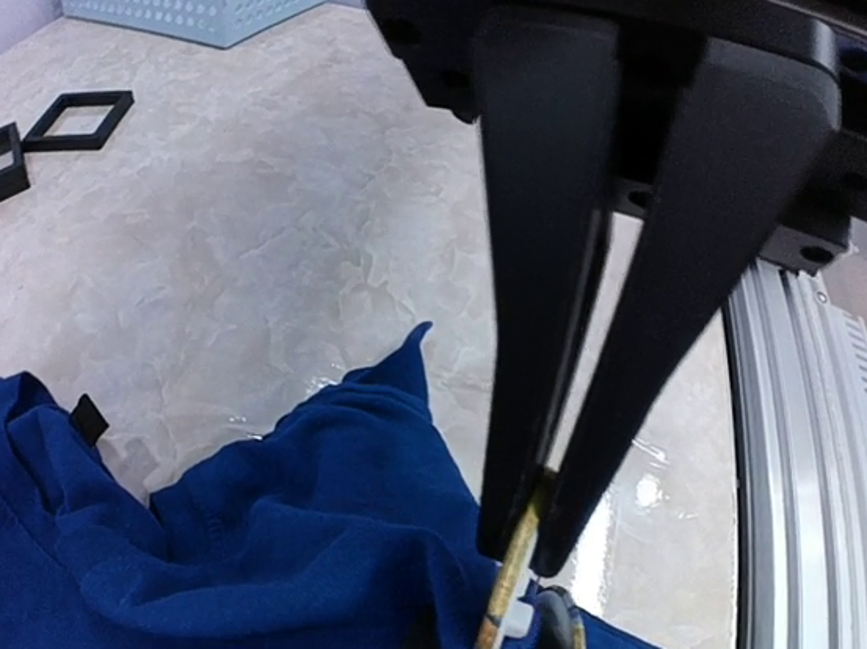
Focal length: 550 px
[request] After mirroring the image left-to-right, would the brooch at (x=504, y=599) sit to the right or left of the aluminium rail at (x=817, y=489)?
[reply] right
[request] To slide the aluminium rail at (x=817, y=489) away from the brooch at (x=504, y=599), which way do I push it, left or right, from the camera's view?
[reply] right
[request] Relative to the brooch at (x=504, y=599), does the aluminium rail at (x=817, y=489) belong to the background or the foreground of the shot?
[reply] the background
